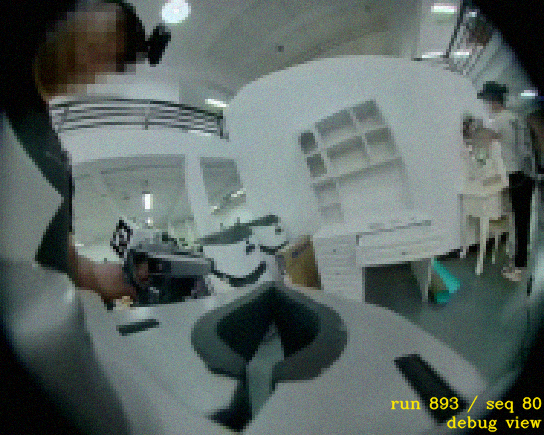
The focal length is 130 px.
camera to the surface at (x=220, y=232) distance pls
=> 106.6 cm
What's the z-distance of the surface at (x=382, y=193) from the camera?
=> 116.4 cm
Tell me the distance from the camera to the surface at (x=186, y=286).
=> 19.3 cm
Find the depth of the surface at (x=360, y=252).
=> 71.6 cm
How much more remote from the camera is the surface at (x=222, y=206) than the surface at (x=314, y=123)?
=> 442.4 cm
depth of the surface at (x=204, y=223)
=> 179.2 cm
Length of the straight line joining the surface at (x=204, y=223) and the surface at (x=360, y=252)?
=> 192.7 cm
